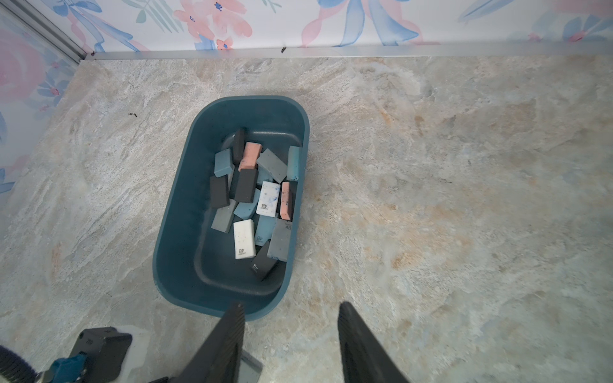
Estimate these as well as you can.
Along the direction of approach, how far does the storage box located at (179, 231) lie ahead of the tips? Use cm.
16.1
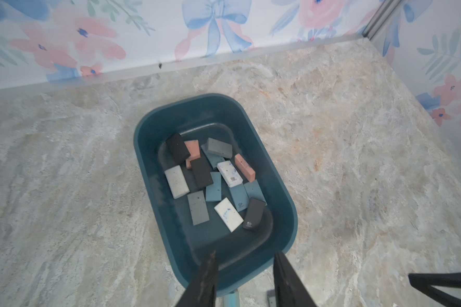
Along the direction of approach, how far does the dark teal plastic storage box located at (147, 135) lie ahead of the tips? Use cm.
18.1
